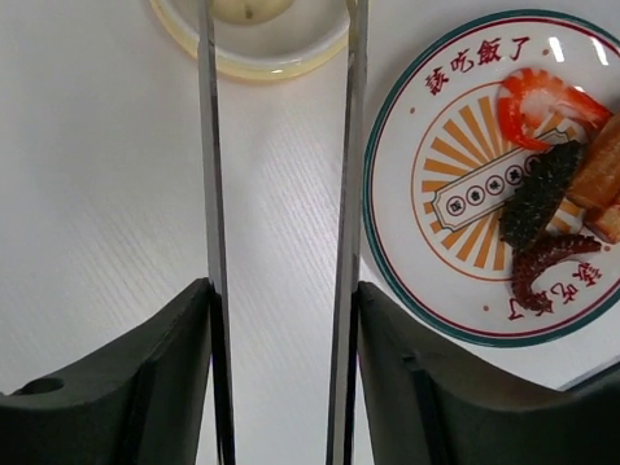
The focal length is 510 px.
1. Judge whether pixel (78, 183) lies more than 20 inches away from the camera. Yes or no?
No.
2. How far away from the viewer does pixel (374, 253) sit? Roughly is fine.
12 inches, roughly.
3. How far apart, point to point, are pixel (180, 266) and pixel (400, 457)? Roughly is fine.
About 9 inches apart.
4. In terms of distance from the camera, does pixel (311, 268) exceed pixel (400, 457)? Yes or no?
Yes.
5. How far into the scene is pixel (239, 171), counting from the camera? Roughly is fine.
12 inches from the camera.
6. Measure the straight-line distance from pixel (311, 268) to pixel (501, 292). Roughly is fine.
About 5 inches.
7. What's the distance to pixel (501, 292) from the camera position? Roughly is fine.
13 inches from the camera.
